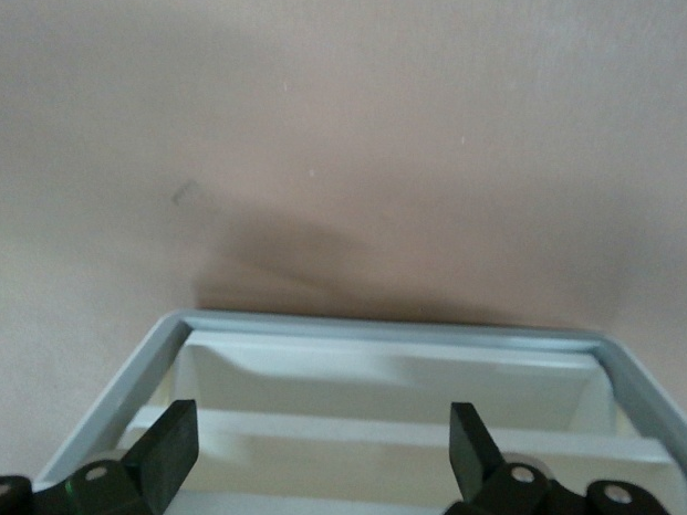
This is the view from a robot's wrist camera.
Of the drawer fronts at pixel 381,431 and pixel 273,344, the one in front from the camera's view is the drawer fronts at pixel 381,431.
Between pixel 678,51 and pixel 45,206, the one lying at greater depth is pixel 45,206.
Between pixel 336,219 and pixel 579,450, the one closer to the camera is pixel 579,450.
